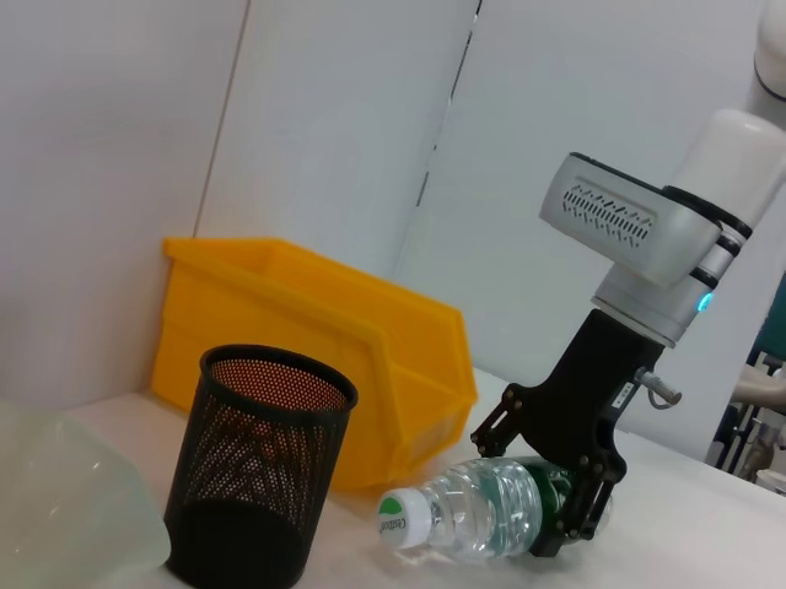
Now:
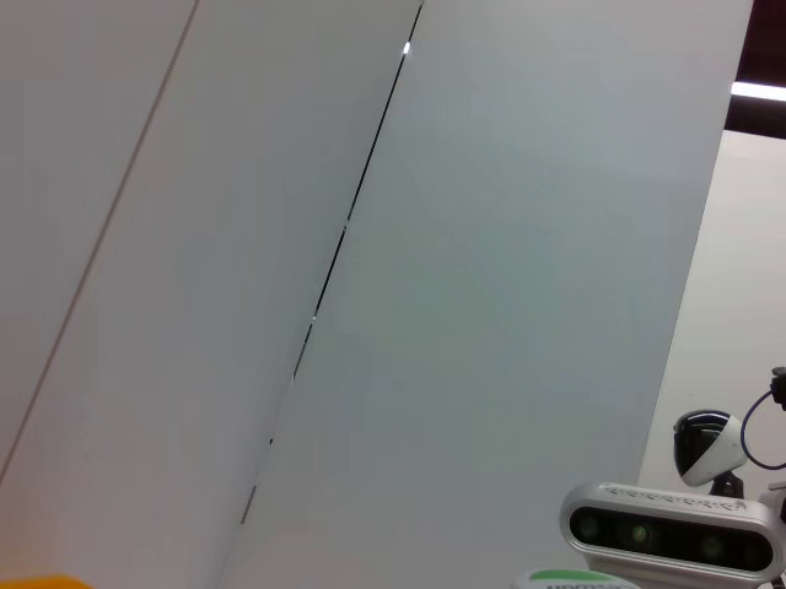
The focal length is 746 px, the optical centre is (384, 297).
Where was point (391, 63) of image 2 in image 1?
out of view
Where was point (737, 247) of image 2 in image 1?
out of view
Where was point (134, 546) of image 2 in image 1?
[329, 217]
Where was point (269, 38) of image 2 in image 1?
out of view
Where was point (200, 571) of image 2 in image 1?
[384, 244]
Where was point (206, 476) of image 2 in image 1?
[386, 158]
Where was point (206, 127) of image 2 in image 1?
out of view
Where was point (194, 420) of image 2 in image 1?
[372, 101]
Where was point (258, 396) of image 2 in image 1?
[430, 80]
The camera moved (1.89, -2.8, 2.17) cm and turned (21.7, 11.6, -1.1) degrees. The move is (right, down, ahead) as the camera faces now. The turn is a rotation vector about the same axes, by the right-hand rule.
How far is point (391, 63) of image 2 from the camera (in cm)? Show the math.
In image 1: out of view, so can't triangulate
Depth ≈ 91.6 cm
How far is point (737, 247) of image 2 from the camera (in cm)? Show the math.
In image 1: out of view, so can't triangulate
Depth ≈ 275.6 cm
